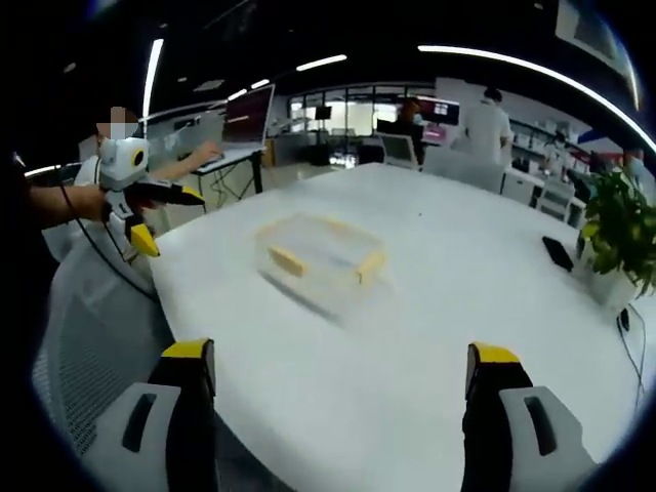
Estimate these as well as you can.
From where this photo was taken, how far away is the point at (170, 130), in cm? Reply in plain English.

The distance from the camera to the point at (170, 130) is 345.4 centimetres.

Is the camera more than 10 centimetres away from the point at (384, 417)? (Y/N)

Y

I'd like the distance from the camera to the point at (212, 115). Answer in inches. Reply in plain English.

Relative to the camera, the point at (212, 115) sits at a depth of 152.1 inches.

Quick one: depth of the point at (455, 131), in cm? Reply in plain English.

The distance from the camera to the point at (455, 131) is 259.3 centimetres.

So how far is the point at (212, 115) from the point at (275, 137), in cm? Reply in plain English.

The actual distance between the point at (212, 115) and the point at (275, 137) is close to 176.8 centimetres.

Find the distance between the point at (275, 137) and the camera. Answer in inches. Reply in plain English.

From the lens, the point at (275, 137) is about 180.1 inches away.

